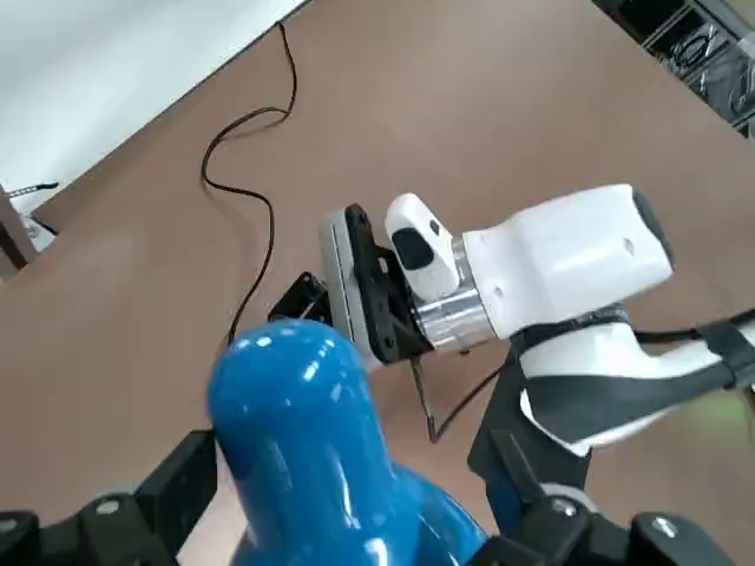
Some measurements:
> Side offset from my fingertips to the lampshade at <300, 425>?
left 0.013 meters
